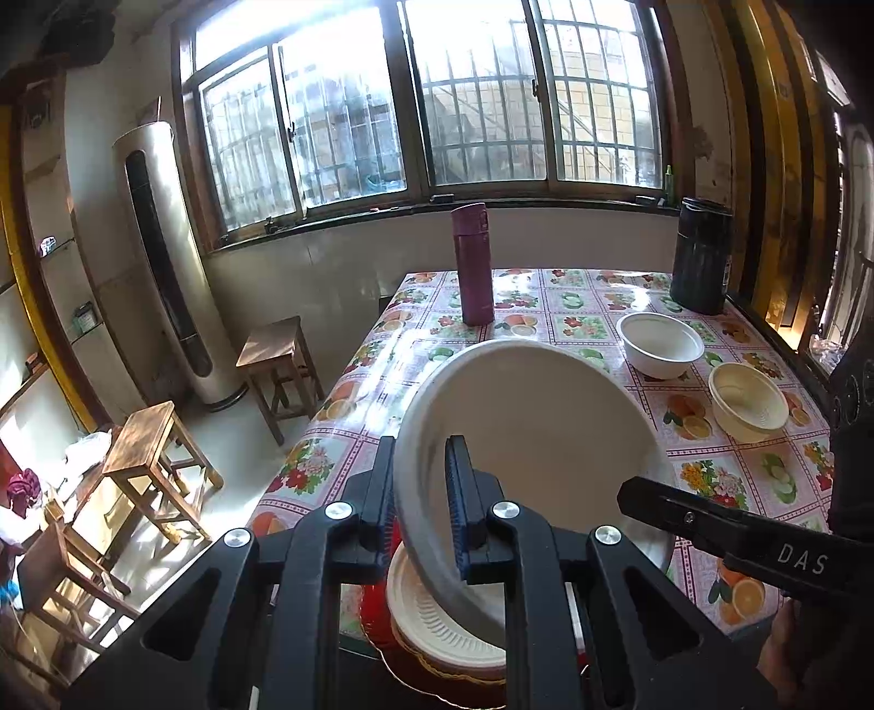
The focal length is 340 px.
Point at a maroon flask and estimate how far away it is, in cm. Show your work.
Position in the image: (473, 261)
Edge pixels: (457, 267), (490, 264)
Size in the image = sqrt((490 - 457)^2 + (267 - 264)^2) = 33 px
Real size ≈ 5.9 cm
Depth = focal length * real size / size in the image = 340 * 5.9 / 33 = 60.8 cm
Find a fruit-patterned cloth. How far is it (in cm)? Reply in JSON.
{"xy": [579, 326], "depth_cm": 56.5}
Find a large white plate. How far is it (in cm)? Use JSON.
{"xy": [541, 430], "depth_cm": 14.9}
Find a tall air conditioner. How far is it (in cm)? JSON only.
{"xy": [163, 256], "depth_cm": 131.3}
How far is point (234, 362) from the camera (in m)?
1.828
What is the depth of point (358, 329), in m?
1.777
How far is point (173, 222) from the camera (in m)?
1.300
